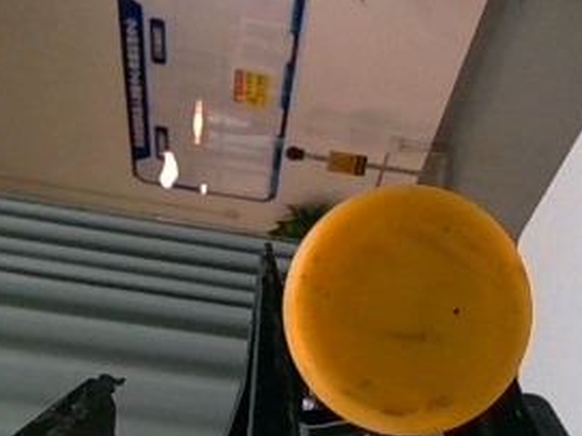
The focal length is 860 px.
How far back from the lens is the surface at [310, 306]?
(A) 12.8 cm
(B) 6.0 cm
A
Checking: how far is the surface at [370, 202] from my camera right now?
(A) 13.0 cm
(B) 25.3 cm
A
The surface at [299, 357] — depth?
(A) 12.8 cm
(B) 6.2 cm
A
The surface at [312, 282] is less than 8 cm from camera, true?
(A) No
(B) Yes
A
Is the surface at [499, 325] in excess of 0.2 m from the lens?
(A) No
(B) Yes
A
